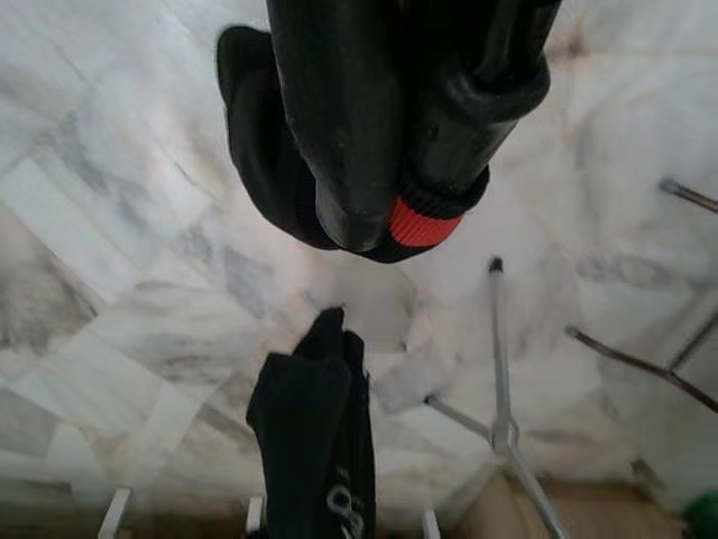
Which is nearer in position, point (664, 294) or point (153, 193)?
point (153, 193)

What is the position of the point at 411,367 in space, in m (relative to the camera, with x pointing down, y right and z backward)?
(0.231, 0.126, -1.131)

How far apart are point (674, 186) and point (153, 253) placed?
1.066 metres

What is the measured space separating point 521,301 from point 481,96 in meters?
1.024

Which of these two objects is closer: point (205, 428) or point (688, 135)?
point (688, 135)

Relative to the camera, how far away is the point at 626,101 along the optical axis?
84.3 cm

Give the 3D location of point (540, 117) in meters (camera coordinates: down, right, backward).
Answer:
(-0.292, 0.331, -0.829)

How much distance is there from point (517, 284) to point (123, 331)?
0.891 meters

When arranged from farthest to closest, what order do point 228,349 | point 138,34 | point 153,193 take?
point 228,349 > point 153,193 > point 138,34

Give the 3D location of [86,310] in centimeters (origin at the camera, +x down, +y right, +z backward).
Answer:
(7.6, -59.2, -96.5)

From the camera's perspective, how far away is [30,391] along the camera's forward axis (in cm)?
107.9

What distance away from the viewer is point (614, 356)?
104.8 centimetres

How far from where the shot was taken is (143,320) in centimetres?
99.1

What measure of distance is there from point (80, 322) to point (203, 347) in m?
0.267

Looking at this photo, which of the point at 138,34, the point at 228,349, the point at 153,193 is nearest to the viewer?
the point at 138,34

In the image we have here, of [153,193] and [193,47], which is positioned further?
[153,193]

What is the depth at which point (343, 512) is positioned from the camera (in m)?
0.510

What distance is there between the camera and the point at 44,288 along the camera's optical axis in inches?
36.54

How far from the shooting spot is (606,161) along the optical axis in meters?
0.887

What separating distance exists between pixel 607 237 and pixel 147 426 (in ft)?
3.989

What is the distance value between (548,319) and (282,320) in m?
0.630

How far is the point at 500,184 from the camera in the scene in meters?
0.882

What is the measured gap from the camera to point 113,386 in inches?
43.02
